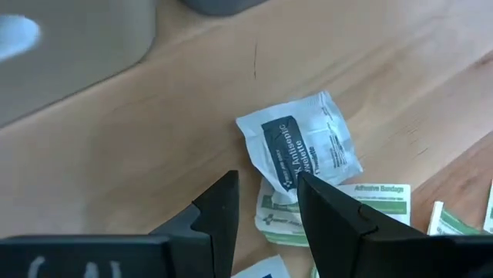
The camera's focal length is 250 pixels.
### Is the green strip located at (387, 207) left or right of the gripper, and by how much?
(A) left: 0.068 m
(B) right: 0.068 m
(B)

### quick check: the green-and-white strip packet located at (445, 224) left or right of the tool tip
(A) right
(B) left
(A)

### Which way should I jog the tool to line it up with the white packet located at (295, 131), left or right?
(A) right
(B) left
(A)

